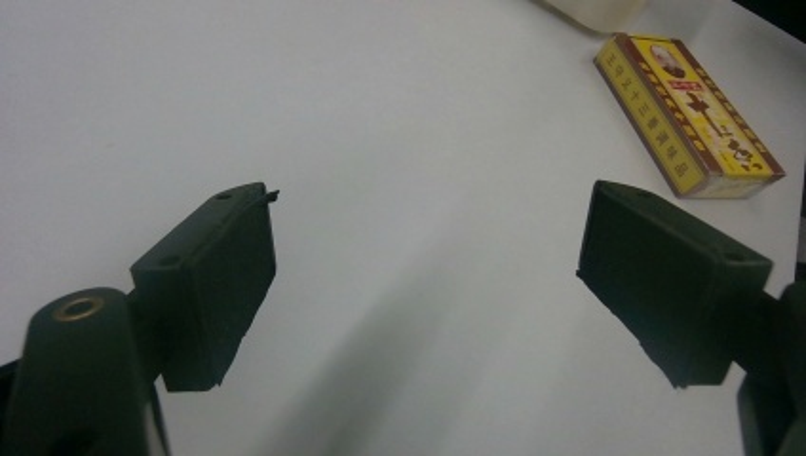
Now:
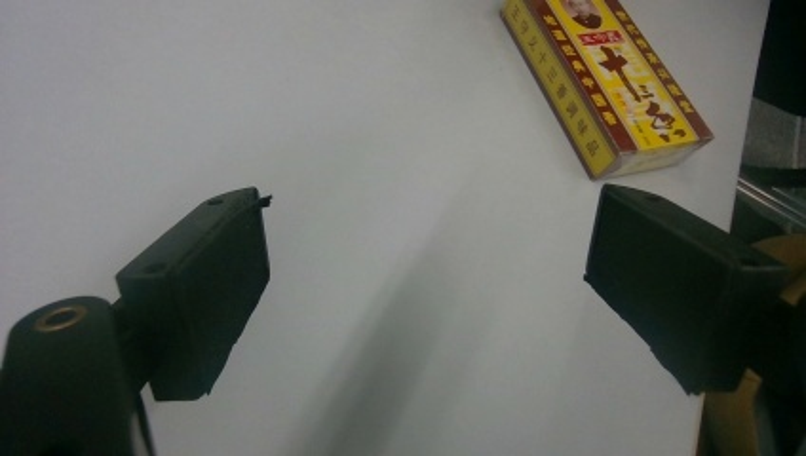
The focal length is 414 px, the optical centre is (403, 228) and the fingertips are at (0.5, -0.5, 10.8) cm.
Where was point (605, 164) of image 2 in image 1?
[693, 183]
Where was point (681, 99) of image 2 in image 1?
[755, 141]
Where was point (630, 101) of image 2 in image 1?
[714, 136]
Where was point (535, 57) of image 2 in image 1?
[627, 96]
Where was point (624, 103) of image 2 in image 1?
[710, 136]
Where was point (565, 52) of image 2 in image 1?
[658, 91]
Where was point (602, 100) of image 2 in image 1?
[692, 131]
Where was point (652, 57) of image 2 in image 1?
[729, 107]
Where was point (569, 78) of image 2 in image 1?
[662, 112]
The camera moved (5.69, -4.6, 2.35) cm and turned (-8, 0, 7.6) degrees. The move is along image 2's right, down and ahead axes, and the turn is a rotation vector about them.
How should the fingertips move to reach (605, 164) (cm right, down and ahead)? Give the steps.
In image 1: (693, 183)
Lens distortion: small
Corrected for the turn = (693, 183) rotated by (8, 0, -7.6) degrees = (690, 84)
Parallax in x = 690 - 605 = 85 px
Pixels from centre = 690 - 403 = 287 px
Depth = (focal length · move right - pixels from centre · move ahead) / parallax = (414 · 5.69 - 287 · 2.35) / 85 = (2355.66 - 674.45) / 85 = 1681.21 / 85 = 19.8 cm
Right of the camera = (x - centre x) · depth / focal length = (605 - 403) · 19.8 / 414 = 9.7 cm
Down from the camera = (y - centre y) · depth / focal length = (164 - 228) · 19.8 / 414 = -3.1 cm
From the fingertips = (right, down, depth) - fingertips = (9.7, -3.1, 19.8) - (0.5, -0.5, 10.8) = (9.2, -2.6, 9.0) cm
Between the fingers? no
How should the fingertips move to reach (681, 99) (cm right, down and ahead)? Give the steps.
In image 1: (755, 141)
Lens distortion: small
Corrected for the turn = (755, 141) rotated by (8, 0, -7.6) degrees = (753, 29)
Parallax in x = 753 - 681 = 72 px
Pixels from centre = 753 - 403 = 350 px
Depth = (focal length · move right - pixels from centre · move ahead) / parallax = (414 · 5.69 - 350 · 2.35) / 72 = (2355.66 - 822.5) / 72 = 1533.16 / 72 = 21.3 cm
Right of the camera ≈ 14.5 cm
Down from the camera ≈ -6.7 cm
From the fingertips = (right, down, depth) - fingertips = (14.5, -6.7, 21.3) - (0.5, -0.5, 10.8) = (14.0, -6.2, 10.5) cm
Between the fingers? no
